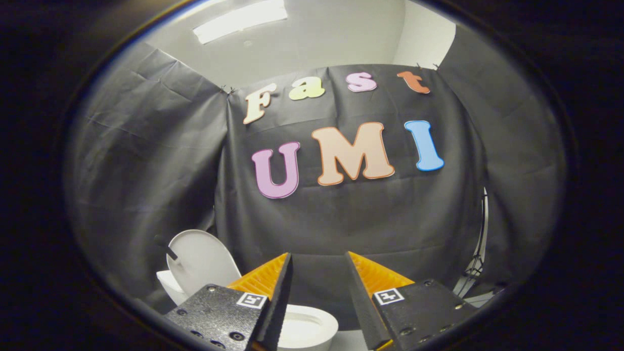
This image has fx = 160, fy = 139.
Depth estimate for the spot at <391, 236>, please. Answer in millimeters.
approx. 574 millimeters
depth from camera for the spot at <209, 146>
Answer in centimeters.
approx. 85.6 centimeters
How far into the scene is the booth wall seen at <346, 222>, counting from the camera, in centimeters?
approx. 63.3 centimeters
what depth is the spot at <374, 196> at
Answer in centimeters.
approx. 63.0 centimeters
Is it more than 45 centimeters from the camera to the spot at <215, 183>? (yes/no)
yes
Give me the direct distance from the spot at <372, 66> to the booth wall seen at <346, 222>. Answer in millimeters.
approx. 1109 millimeters
